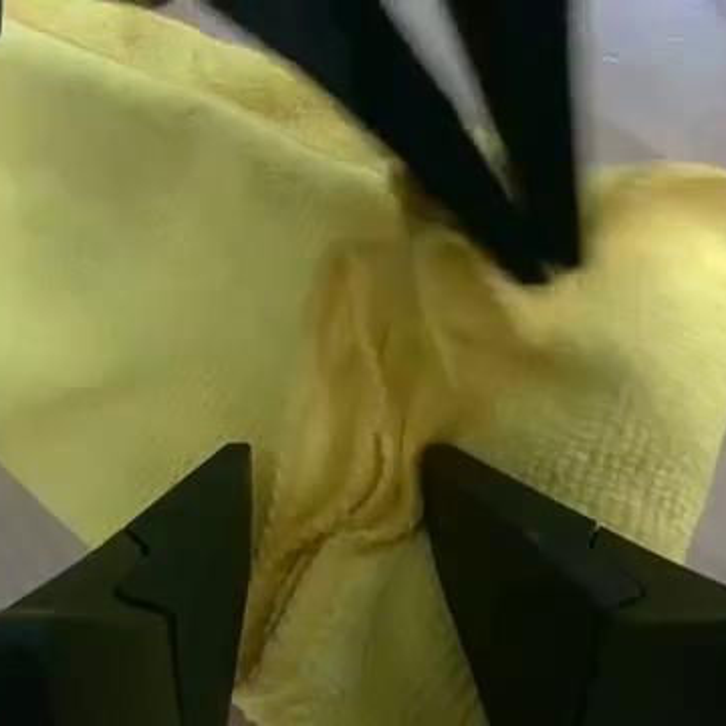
Is the separation between the yellow towel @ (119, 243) and the tool tip below 6 centimeters?
No.
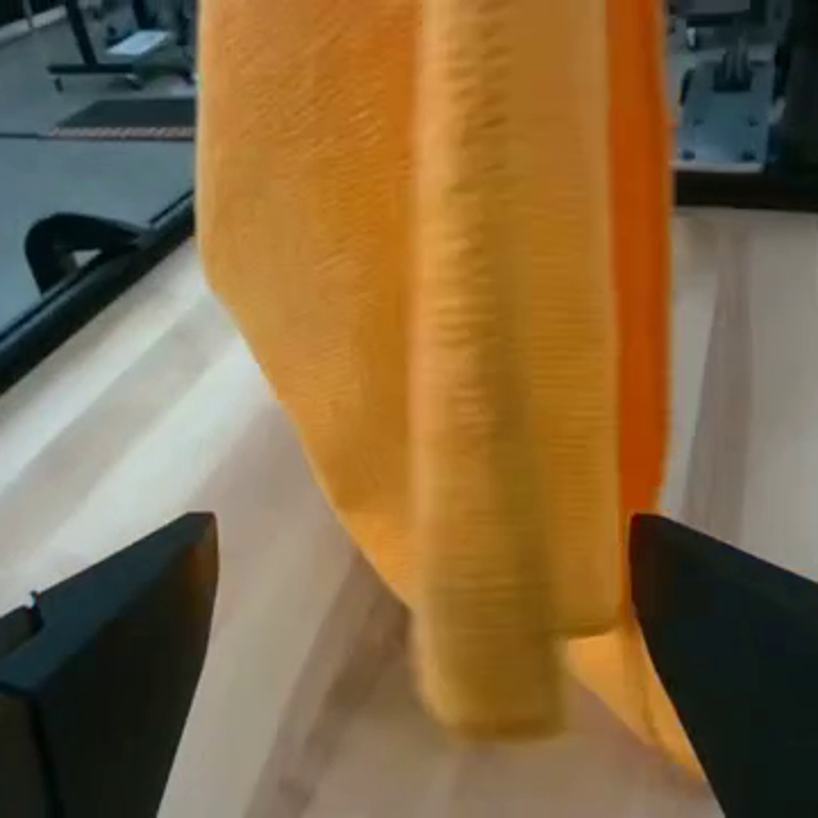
Is the separation between the yellow towel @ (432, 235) and the tool tip below 3 centimeters?
No.
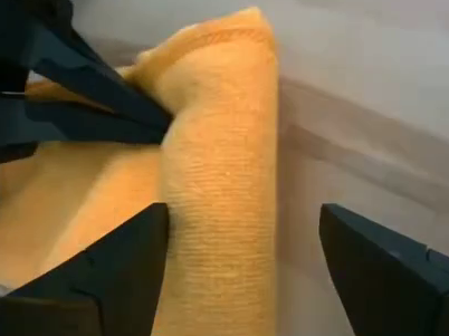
Is the separation between the towel @ (76, 190) and the tool tip below 14 centimeters?
Yes.
